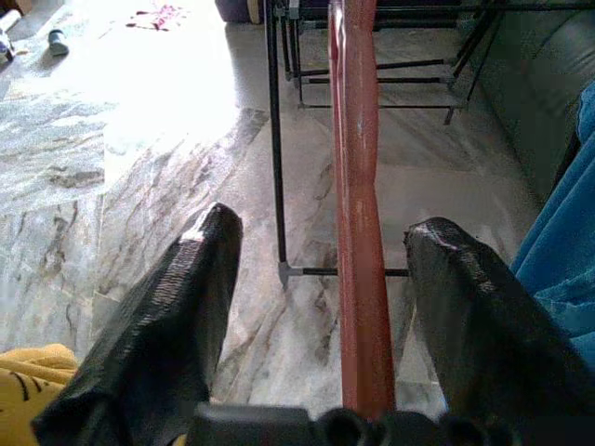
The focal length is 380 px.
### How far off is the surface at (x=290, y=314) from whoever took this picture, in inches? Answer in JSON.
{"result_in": 31.3}

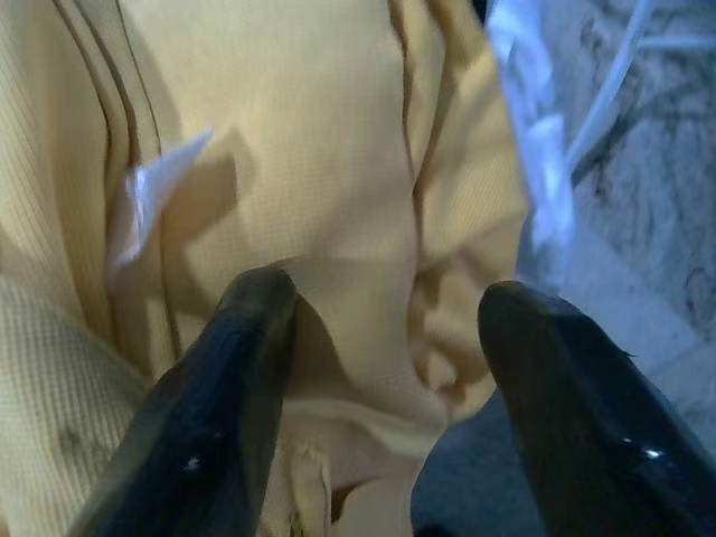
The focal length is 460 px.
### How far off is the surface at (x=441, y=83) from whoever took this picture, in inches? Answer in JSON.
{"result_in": 4.8}

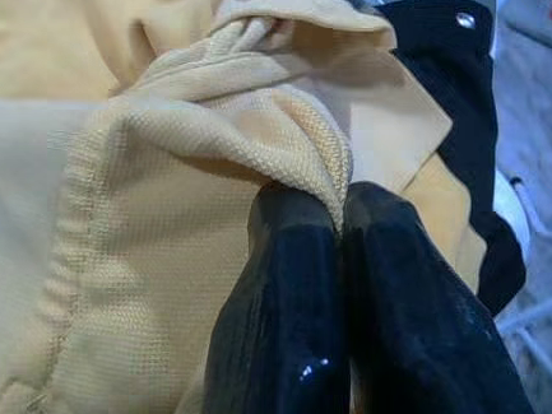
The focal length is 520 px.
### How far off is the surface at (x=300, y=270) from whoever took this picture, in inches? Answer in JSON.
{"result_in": 2.6}

